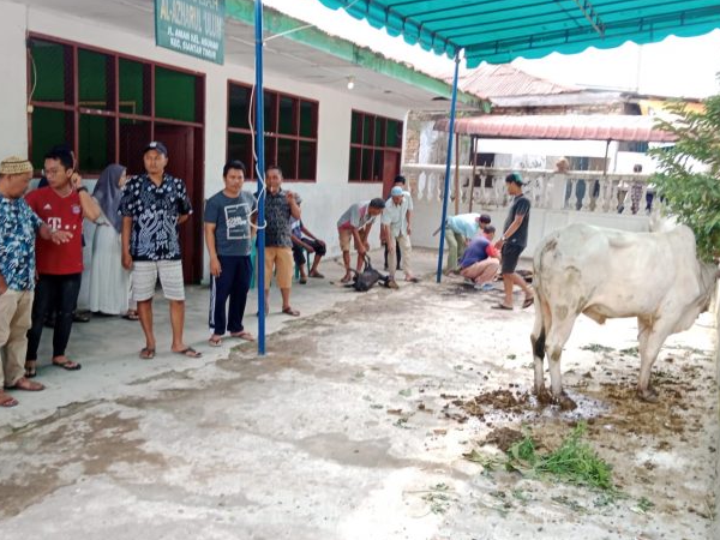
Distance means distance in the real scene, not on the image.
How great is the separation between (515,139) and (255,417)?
1258cm

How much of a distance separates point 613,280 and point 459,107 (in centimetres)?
864

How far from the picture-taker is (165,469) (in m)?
3.58

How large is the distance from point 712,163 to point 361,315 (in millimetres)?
3824

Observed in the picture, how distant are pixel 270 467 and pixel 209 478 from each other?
1.12ft

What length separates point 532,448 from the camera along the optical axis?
3921mm

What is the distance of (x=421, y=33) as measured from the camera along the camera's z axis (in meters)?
8.30

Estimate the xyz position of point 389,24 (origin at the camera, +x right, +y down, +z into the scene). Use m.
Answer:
(0.34, -2.82, 7.58)

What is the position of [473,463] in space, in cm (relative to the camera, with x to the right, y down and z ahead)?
(65, 111, 379)

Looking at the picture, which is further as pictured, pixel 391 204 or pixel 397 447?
pixel 391 204

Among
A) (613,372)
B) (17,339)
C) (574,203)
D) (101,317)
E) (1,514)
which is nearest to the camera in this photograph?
(1,514)

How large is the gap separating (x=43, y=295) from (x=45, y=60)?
2.80 metres

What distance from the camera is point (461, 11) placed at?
7.63 metres

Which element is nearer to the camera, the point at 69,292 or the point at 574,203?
the point at 69,292

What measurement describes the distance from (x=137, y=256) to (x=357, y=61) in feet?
13.8

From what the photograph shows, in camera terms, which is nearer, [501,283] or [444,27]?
[444,27]

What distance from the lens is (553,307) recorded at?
15.5 feet

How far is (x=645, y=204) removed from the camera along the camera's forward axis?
40.3 ft

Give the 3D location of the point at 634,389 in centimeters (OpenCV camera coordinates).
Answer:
(215, 93, 518)

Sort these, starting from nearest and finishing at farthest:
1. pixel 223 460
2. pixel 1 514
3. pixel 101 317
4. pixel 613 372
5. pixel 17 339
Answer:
pixel 1 514 < pixel 223 460 < pixel 17 339 < pixel 613 372 < pixel 101 317

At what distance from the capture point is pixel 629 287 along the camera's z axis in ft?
15.5

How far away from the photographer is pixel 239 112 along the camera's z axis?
29.7ft

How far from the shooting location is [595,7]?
740 centimetres
